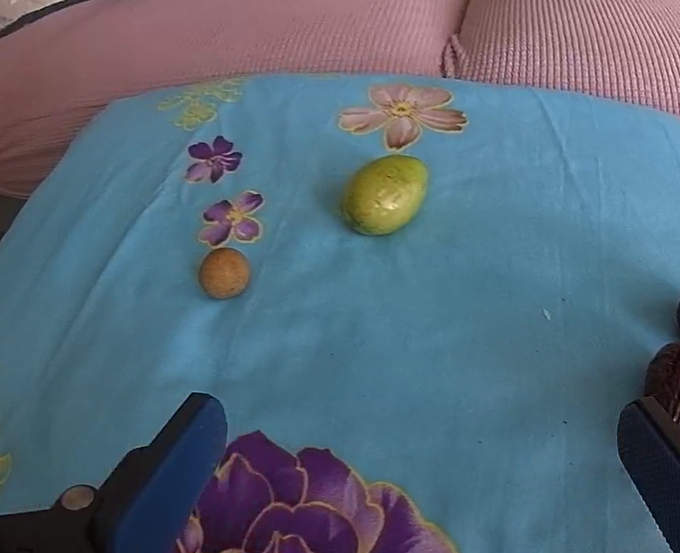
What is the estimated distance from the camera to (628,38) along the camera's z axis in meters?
0.370

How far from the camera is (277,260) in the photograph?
250 millimetres

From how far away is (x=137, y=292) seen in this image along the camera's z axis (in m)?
0.248

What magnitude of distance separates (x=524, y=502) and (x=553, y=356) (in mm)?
69

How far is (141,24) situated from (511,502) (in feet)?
2.279

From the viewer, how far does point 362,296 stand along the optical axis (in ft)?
0.753

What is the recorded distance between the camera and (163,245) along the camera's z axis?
26.7 cm

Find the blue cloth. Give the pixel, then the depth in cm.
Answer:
(487, 255), 23.3 cm

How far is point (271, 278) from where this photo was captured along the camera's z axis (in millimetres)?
244

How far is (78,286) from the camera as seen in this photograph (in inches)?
10.06

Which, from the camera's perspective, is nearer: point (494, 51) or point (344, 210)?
point (344, 210)

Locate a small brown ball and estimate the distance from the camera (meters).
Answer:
(225,273), 0.230 meters

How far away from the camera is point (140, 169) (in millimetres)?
316

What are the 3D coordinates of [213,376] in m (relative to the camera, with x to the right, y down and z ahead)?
(-0.060, 0.046, 0.212)

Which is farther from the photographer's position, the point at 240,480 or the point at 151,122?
the point at 151,122

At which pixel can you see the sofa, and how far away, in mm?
(332, 40), 439 mm

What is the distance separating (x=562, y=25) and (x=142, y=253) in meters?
0.443

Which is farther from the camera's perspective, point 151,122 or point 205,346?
point 151,122

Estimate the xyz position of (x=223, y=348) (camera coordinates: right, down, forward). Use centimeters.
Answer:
(-5.7, 3.4, 22.1)

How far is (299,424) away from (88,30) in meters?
0.740

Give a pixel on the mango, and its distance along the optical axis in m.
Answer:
(385,194), 0.237 m
